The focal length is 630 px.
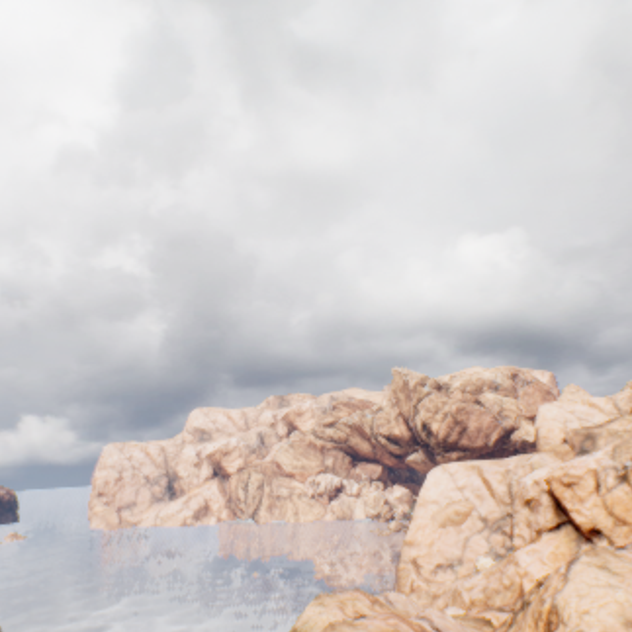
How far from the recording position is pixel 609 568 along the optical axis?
127 ft

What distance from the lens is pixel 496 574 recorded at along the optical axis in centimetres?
8171

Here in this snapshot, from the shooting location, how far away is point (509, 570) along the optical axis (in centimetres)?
7912

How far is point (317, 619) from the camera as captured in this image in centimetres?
5623

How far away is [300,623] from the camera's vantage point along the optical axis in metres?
56.9

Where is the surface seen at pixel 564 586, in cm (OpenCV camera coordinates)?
(1387, 1551, 3812)

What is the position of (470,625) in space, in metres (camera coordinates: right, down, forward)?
(12.17, 25.44, 53.85)

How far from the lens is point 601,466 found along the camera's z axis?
78.4 meters

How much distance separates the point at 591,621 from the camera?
35.1 m

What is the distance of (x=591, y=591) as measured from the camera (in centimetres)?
3700

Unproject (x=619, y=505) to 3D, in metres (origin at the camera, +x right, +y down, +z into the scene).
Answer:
(33.45, 21.45, 75.37)

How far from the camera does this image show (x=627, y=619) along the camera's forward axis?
35003 millimetres
